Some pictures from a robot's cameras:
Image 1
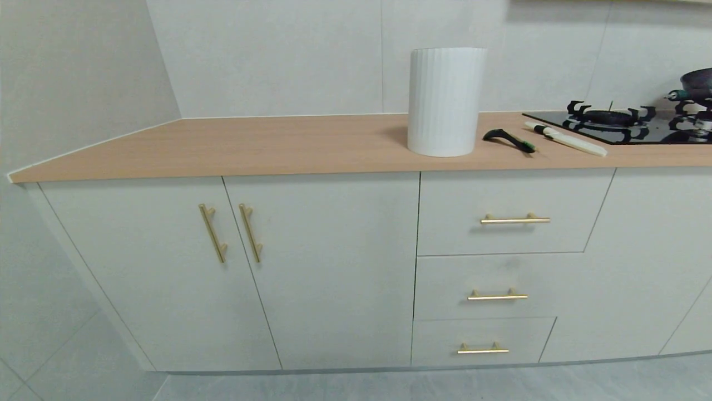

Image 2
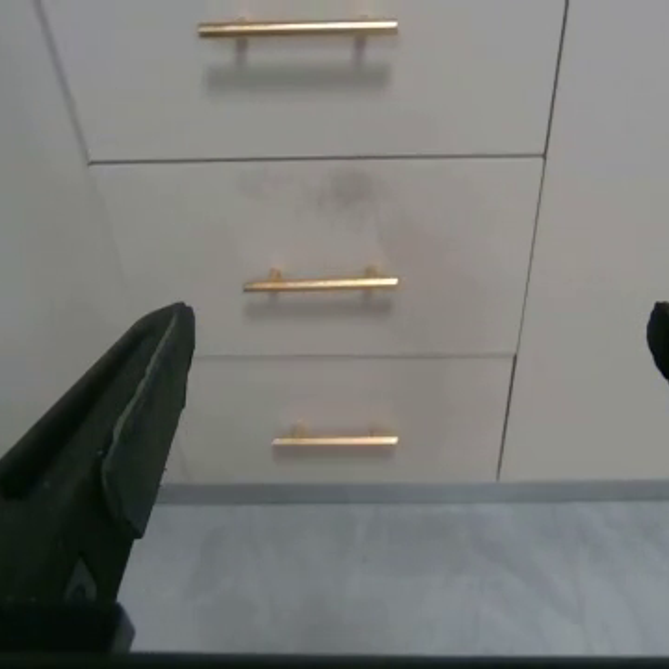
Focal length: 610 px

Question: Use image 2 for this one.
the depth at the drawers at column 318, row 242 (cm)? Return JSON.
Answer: {"estimate_cm": 60.2}

